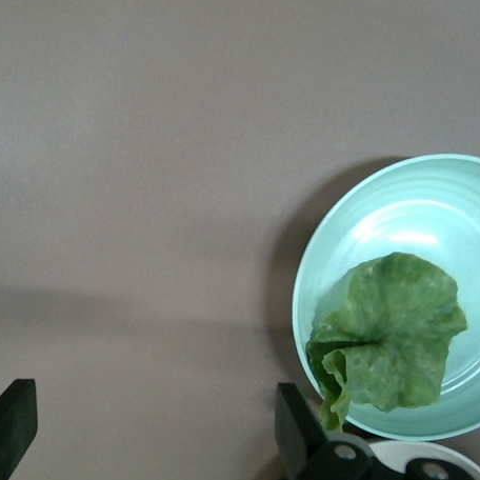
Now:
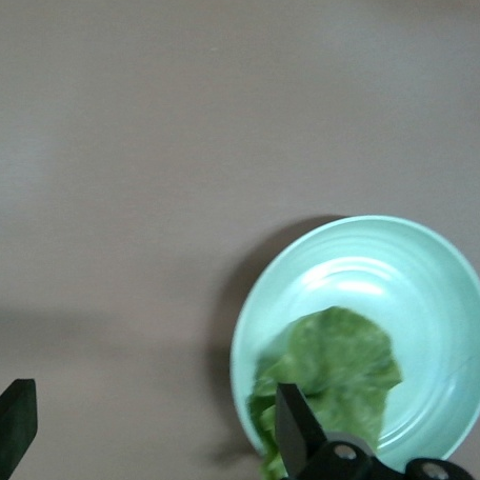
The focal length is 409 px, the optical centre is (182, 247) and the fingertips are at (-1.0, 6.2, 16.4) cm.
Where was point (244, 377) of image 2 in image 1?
[303, 323]
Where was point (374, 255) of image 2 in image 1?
[441, 197]
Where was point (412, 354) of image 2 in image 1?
[479, 300]
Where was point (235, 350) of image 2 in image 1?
[295, 295]
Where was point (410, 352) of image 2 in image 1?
[476, 298]
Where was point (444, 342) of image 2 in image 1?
out of view
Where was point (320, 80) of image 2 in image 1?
[385, 8]
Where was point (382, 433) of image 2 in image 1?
[445, 379]
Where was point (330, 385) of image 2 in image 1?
[390, 331]
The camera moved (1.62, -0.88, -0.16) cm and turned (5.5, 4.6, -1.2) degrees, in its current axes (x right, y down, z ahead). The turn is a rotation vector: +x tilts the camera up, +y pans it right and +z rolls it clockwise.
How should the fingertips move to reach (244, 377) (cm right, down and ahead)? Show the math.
Match in image 1: (303, 323)
Lens distortion: small
Without the rotation = (303, 323) rotated by (-5.5, -4.6, 1.2) degrees = (268, 365)
Parallax in x = 268 - 244 = 24 px
Pixels from centre = 268 - 182 = 86 px
Depth = (focal length × move right - pixels from centre × move ahead) / parallax = (409 × 1.62 - 86 × (-0.16)) / 24 = (662.58 - (-13.76)) / 24 = 676.34 / 24 = 28.2 cm
Right of the camera = (x - centre x) × depth / focal length = (244 - 182) × 28.2 / 409 = 4.3 cm
Down from the camera = (y - centre y) × depth / focal length = (377 - 247) × 28.2 / 409 = 9.0 cm
Offset = (right, down, depth) - fingertips = (4.3, 9.0, 28.2) - (-1.0, 6.2, 16.4) = (5.3, 2.8, 11.8) cm
Between the fingers? no
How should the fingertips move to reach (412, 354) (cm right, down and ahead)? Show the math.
Match in image 1: (479, 300)
Lens distortion: small
Without the rotation = (479, 300) rotated by (-5.5, -4.6, 1.2) degrees = (435, 342)
Parallax in x = 435 - 412 = 23 px
Pixels from centre = 435 - 182 = 253 px
Depth = (focal length × move right - pixels from centre × move ahead) / parallax = (409 × 1.62 - 253 × (-0.16)) / 23 = (662.58 - (-40.48)) / 23 = 703.06 / 23 = 30.6 cm
Right of the camera ≈ 17.4 cm
Down from the camera ≈ 8.0 cm
Offset = (right, down, depth) - fingertips = (17.4, 8.0, 30.6) - (-1.0, 6.2, 16.4) = (18.4, 1.8, 14.2) cm
Between the fingers? no
